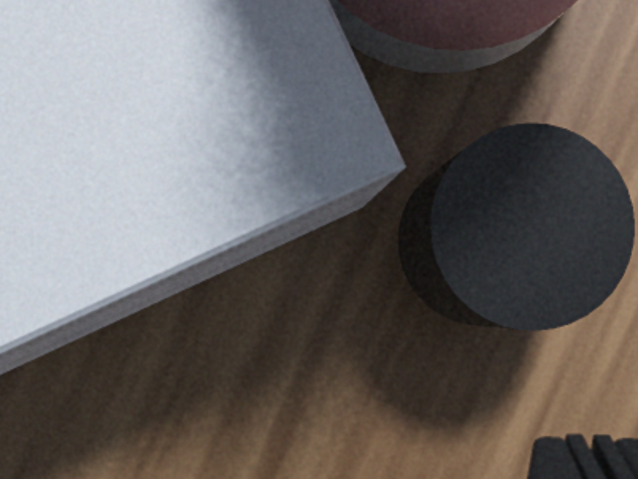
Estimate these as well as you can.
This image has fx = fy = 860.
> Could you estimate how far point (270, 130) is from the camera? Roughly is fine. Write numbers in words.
eleven centimetres
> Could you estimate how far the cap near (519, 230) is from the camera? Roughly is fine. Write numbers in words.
thirteen centimetres
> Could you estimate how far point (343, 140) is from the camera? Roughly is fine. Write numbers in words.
eleven centimetres
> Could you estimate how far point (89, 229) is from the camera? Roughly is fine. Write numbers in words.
eleven centimetres
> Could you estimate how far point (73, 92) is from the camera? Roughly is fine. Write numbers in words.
eleven centimetres
